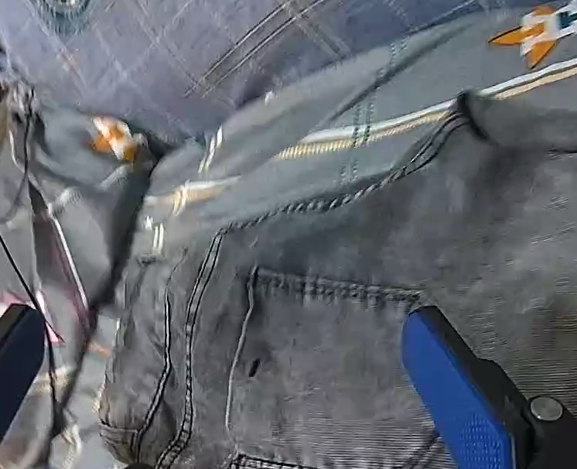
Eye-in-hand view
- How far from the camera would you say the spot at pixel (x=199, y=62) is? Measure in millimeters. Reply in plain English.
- I'd estimate 493 mm.
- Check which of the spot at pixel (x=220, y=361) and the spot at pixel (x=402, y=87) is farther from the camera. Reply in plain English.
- Farther: the spot at pixel (x=402, y=87)
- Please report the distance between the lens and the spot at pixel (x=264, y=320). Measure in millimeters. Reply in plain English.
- It's 259 mm away.
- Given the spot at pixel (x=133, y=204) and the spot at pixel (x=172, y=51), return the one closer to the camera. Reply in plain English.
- The spot at pixel (x=172, y=51) is closer.
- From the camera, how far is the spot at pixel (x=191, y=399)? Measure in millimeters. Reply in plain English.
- About 273 mm.
